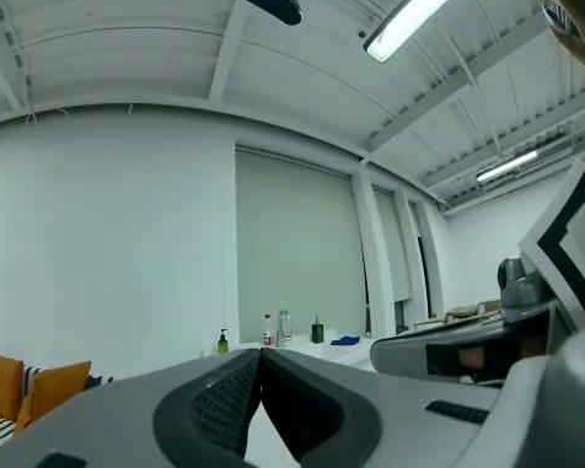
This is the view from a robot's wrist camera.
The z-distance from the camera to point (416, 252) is 2.99m.
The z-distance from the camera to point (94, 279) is 0.81m.
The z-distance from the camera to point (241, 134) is 1.97m.
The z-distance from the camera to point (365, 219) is 2.67m.
